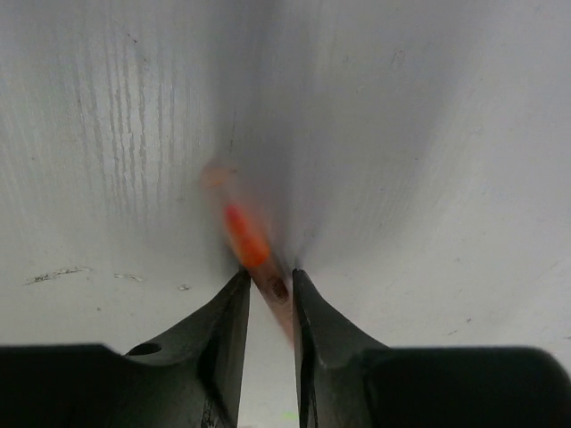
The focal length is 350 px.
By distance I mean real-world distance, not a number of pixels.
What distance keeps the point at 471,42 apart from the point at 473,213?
6.9 centimetres

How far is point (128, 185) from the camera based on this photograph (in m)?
0.117

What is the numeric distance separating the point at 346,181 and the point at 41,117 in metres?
0.098

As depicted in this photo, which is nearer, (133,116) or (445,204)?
(133,116)

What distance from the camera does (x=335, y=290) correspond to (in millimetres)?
162

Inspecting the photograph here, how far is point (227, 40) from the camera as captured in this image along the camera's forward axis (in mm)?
93

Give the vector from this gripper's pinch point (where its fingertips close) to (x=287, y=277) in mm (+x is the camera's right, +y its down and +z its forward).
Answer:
(7, 2, 4)

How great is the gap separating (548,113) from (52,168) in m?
0.167

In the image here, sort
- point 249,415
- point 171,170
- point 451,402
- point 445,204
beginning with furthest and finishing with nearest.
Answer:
point 249,415, point 445,204, point 171,170, point 451,402

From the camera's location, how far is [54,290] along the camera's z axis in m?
0.142

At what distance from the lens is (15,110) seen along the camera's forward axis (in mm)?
98

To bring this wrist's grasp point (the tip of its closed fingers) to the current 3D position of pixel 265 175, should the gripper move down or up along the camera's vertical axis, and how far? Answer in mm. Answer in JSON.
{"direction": "up", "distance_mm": 39}

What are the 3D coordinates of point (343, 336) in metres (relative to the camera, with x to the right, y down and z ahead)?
(0.012, 0.028, 0.080)

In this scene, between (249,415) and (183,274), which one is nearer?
(183,274)

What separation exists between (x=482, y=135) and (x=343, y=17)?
0.065 m

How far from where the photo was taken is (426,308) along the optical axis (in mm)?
180

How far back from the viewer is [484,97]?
0.112 metres

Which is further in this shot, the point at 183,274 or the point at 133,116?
the point at 183,274

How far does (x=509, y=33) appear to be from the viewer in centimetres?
10.1

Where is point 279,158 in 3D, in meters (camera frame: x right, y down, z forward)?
(-0.004, -0.020, 0.117)

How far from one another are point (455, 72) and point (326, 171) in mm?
50

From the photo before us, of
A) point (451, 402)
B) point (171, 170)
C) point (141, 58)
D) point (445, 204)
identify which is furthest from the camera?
point (445, 204)

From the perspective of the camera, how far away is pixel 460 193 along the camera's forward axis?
13.6 centimetres

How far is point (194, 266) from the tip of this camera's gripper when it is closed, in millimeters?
32

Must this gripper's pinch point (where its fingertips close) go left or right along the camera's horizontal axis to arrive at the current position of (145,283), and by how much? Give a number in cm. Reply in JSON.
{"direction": "left", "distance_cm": 5.3}

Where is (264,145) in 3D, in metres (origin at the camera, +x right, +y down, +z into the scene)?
(-0.009, -0.023, 0.114)

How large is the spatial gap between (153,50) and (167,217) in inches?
2.23
